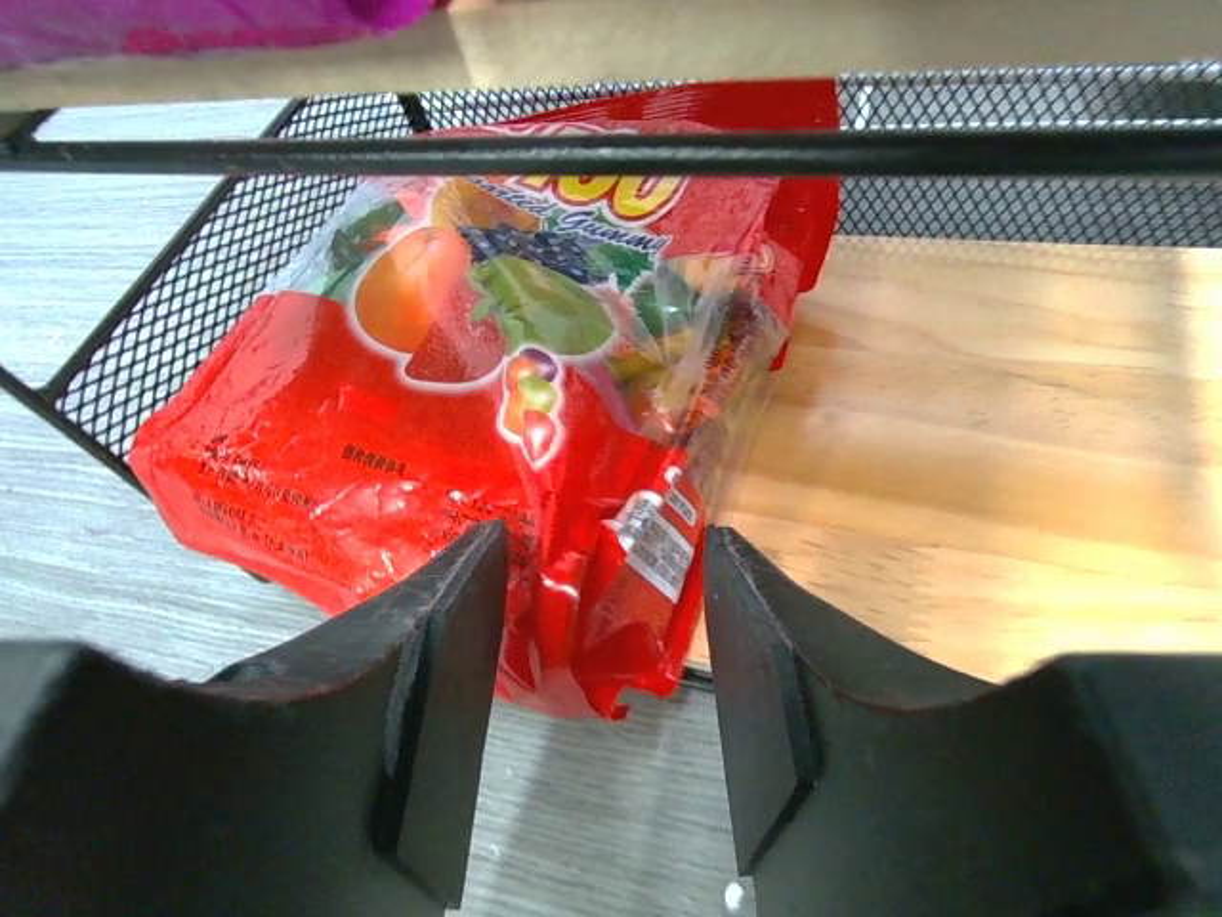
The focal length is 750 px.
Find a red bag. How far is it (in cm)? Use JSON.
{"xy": [537, 352], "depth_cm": 16.6}
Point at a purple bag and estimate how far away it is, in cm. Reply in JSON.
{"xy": [41, 29], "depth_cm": 6.2}
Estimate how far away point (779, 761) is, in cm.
8.1
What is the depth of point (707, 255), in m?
0.192
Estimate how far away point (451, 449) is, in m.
0.166
